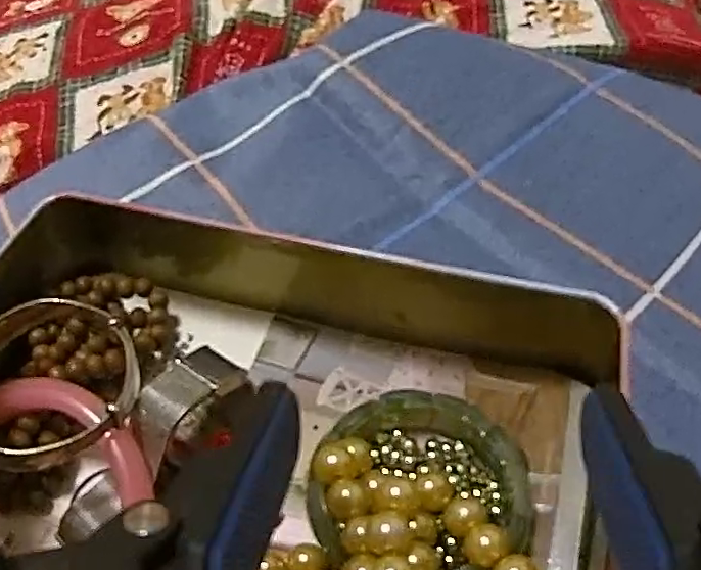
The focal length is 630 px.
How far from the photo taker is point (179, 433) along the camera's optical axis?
0.172 metres

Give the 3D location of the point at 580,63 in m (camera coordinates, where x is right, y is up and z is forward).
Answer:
(0.124, 0.121, 0.310)

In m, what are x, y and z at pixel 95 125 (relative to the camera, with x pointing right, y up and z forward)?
(-0.150, 0.089, 0.334)

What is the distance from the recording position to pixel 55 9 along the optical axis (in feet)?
1.349

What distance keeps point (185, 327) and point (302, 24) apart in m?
0.237

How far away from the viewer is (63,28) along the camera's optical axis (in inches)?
15.33

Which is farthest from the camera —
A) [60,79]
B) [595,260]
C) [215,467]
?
[60,79]

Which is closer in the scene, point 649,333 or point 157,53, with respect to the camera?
point 649,333

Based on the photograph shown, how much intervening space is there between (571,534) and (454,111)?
0.655 ft

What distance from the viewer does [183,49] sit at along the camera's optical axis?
35.4 cm

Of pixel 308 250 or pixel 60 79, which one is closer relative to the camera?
pixel 308 250

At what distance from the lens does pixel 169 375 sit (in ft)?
0.593

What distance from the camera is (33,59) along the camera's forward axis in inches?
14.46

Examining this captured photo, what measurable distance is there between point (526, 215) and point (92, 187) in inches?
7.72

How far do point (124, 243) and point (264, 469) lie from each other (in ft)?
0.479

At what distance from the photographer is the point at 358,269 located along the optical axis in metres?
0.188

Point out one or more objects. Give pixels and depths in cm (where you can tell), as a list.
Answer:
- green jade bangle (421,423)
- silver bangle (43,362)
- metal tin (349,259): 18.6 cm
- red patterned quilt (43,4): 42.3 cm

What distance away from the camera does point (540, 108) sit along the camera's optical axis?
0.287 meters
